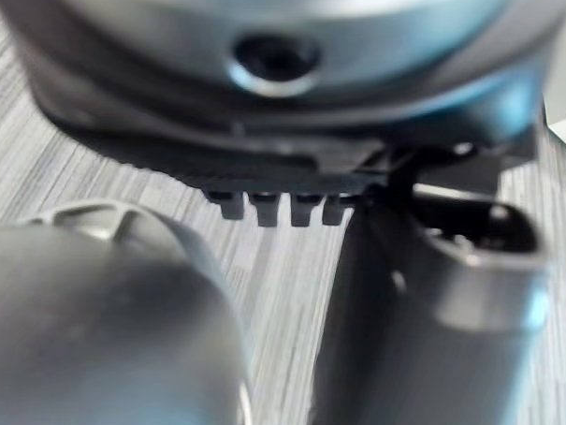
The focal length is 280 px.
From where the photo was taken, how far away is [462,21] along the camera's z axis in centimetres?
3.7

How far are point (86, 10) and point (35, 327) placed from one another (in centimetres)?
10.8

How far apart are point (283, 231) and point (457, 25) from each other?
2.032ft

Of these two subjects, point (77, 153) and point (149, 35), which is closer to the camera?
point (149, 35)

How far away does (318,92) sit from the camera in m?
0.042

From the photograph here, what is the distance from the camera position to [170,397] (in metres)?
0.125

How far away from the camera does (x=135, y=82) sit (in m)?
0.040

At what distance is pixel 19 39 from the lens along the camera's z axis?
40mm

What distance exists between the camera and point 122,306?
0.131 meters

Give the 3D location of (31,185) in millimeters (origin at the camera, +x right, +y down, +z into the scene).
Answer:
(-429, -44, 487)

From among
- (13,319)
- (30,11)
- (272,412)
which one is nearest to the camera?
(30,11)

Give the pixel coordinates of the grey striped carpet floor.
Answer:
(290, 279)

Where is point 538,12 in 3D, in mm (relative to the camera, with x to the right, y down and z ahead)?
(36, -28, 39)

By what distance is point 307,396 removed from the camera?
58.9 centimetres

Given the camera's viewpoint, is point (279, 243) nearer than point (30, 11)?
No

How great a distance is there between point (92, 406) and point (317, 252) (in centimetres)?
61.2

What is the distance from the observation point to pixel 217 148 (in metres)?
0.047

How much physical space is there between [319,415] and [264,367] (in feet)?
1.873
